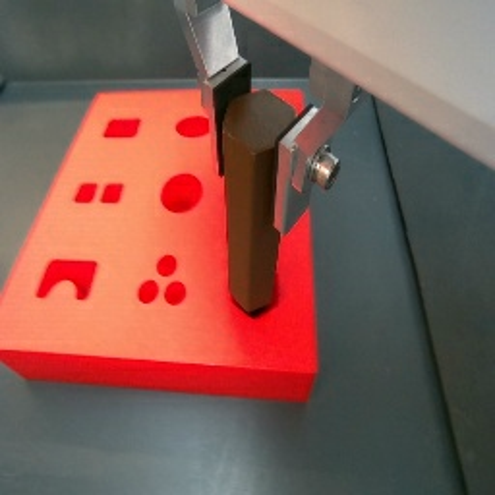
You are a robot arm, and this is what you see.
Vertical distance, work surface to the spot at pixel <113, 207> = 5.0 cm
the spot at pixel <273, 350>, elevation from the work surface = 4.9 cm
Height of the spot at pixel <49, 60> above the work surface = 2.3 cm
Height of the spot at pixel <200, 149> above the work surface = 5.0 cm
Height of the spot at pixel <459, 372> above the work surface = 1.8 cm
